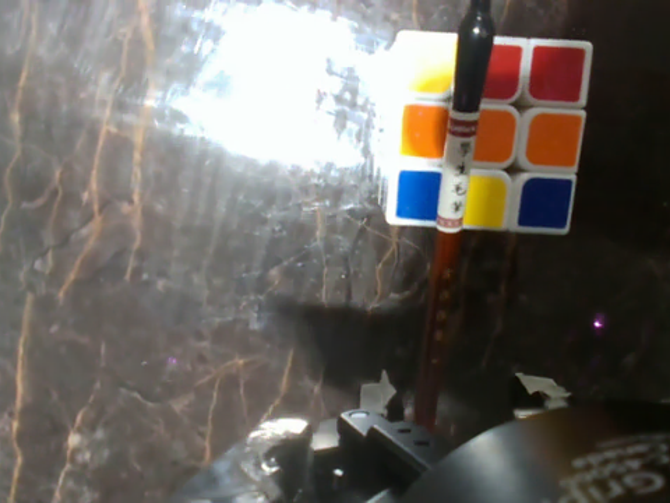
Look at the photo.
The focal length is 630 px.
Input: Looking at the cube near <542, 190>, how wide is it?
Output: 1.8cm
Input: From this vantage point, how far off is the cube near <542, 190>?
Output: 18.6cm
